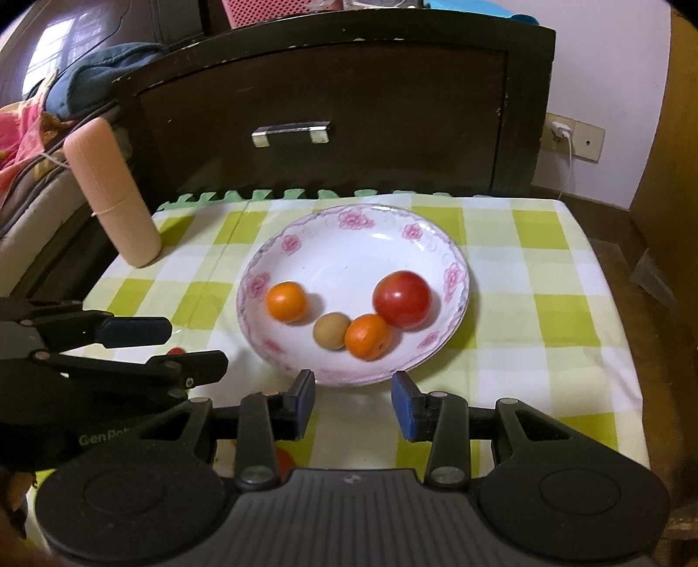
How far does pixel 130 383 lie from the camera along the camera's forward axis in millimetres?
105

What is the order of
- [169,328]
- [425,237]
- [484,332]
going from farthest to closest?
[425,237], [484,332], [169,328]

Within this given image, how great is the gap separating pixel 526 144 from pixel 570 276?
14.7cm

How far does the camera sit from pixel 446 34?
0.215 meters

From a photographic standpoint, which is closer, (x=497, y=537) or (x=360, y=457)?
(x=497, y=537)

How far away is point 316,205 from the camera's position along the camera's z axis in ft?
1.213

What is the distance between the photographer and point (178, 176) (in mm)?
414

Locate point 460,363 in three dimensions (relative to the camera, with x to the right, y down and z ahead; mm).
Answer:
(81, 45, 230)

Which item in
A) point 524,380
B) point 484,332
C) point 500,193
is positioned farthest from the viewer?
point 500,193

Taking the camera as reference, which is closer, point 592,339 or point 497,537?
point 497,537

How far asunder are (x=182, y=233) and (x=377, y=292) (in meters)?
0.291

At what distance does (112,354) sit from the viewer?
0.873ft

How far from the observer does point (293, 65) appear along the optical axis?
27.1 cm

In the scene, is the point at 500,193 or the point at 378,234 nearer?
the point at 378,234

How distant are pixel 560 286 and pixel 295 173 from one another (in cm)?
32.6

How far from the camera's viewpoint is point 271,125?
33.3 cm

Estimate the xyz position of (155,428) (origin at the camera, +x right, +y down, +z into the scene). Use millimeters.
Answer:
(-51, 33, 70)

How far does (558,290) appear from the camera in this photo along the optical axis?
0.828 feet

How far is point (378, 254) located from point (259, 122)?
0.218m

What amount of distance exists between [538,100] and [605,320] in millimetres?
222

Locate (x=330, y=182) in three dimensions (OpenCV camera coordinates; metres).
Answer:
(-0.026, -0.148, 0.380)

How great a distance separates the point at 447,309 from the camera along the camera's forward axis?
235mm

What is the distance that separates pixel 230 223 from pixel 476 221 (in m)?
0.285
